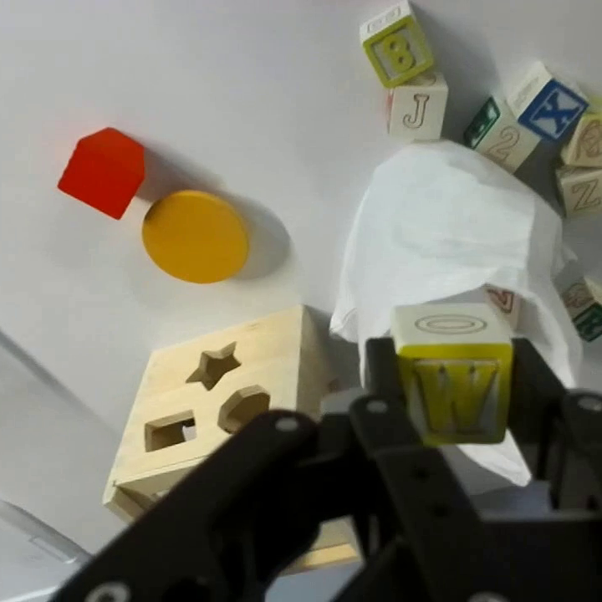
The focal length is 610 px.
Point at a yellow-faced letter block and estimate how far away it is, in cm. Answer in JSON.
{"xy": [457, 393], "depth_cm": 15.7}
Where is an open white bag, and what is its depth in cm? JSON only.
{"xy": [436, 218], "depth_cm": 30.2}
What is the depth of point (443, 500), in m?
0.091
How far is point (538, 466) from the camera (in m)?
0.140
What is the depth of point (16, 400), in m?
0.557
